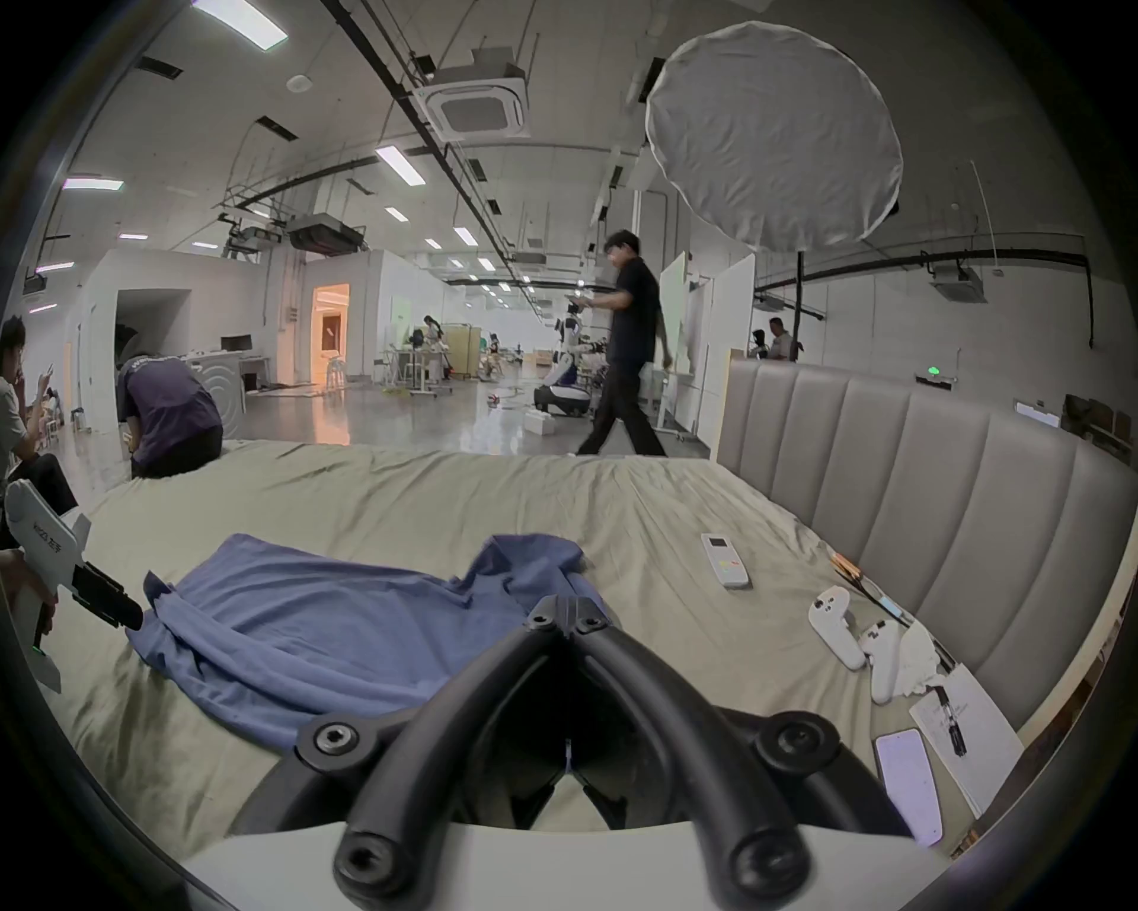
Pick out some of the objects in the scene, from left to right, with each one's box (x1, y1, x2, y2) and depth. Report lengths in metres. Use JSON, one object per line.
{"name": "ceiling air conditioner", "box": [286, 214, 366, 257], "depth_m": 4.291}
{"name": "white remote control", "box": [701, 533, 749, 589], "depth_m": 0.469}
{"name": "white game controller", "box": [808, 586, 866, 671], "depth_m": 0.334}

